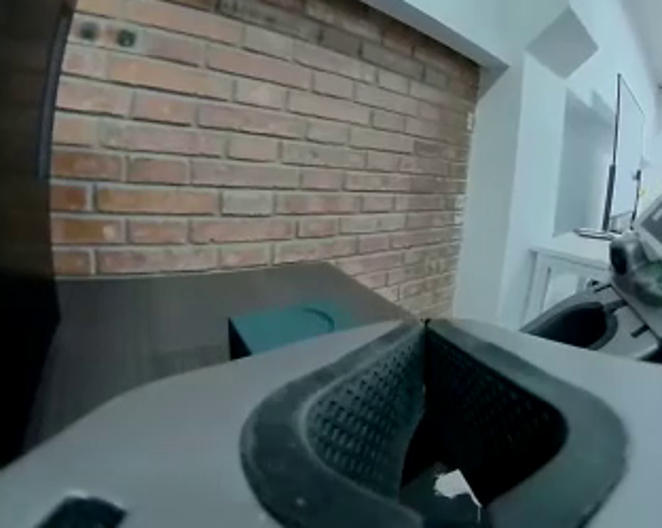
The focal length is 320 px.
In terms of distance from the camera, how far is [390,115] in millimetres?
803

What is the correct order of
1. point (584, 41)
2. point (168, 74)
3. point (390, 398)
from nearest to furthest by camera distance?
point (390, 398) → point (168, 74) → point (584, 41)

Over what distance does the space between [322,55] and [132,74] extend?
0.410 meters

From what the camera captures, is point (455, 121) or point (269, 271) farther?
point (455, 121)

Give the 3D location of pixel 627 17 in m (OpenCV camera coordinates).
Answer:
(2.756, -2.210, 1.552)

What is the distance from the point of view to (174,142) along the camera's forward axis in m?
0.584

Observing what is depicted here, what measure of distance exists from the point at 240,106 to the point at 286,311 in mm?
433

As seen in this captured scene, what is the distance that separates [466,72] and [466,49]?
144 millimetres

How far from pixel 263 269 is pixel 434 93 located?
714 millimetres

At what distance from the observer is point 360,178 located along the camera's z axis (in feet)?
2.701

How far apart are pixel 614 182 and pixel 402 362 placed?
6.576ft

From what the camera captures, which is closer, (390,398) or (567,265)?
(390,398)

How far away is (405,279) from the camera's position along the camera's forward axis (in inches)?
40.42

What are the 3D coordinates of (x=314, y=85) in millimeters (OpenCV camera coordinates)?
(-56, -404, 673)

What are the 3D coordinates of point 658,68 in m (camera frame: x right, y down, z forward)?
(4.729, -2.580, 2.462)

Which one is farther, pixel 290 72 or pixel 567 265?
pixel 567 265

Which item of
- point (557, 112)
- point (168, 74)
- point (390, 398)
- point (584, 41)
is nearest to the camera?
point (390, 398)

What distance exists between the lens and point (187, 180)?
0.622 m

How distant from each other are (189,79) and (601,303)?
0.705 metres

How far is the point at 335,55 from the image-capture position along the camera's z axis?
0.668m

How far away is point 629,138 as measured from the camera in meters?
1.435

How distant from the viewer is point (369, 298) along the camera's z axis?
0.662 metres

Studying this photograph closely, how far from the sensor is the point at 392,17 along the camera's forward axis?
0.692 meters
